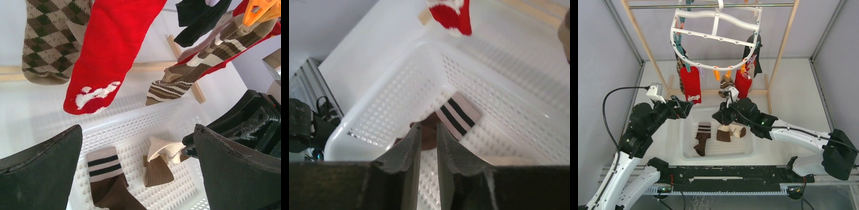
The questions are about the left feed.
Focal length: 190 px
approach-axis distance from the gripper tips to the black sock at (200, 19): 27.3 cm
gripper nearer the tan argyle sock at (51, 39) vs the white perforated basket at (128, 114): the tan argyle sock
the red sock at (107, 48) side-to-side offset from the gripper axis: left 3.1 cm
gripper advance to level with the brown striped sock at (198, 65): 15.8 cm
